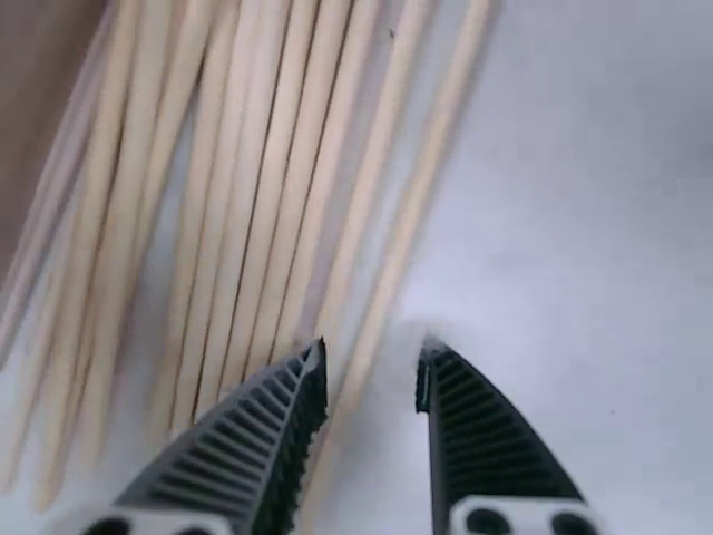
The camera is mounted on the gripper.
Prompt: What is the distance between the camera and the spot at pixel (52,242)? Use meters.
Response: 0.131 m.

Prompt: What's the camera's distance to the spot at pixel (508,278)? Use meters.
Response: 0.126 m.

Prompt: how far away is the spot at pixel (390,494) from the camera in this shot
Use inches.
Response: 6.1 in.

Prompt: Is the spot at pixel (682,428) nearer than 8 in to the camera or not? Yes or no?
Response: Yes.

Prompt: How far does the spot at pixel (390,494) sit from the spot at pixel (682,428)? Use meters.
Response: 0.084 m.

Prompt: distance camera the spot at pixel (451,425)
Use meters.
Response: 0.101 m.

